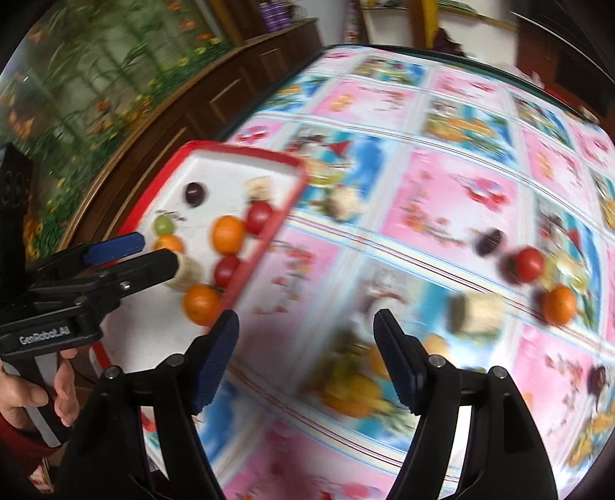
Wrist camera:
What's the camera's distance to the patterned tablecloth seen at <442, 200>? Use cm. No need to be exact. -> 18 centimetres.
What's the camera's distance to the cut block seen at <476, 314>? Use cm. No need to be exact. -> 12 centimetres.
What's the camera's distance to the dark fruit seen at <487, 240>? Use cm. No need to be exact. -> 14 centimetres.
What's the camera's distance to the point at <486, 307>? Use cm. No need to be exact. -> 11 centimetres.
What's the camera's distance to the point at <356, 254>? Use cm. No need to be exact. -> 18 centimetres.
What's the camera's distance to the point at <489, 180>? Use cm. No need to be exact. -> 17 centimetres.
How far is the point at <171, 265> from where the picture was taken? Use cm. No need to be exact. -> 11 centimetres.
